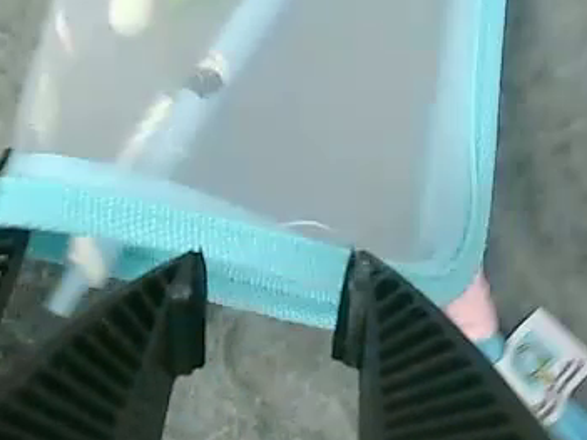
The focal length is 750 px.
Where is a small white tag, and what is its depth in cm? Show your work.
Position in the image: (547, 362)
Endpoints: (510, 336), (573, 391)
Apparent size = √((573 - 510)² + (391 - 336)²) = 84 px
True size ≈ 3.0 cm
Depth = focal length · true size / apparent size = 750 · 3.0 / 84 = 26.8 cm
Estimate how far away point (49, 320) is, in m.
0.261
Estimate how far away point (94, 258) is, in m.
0.186
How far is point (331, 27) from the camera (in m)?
0.260
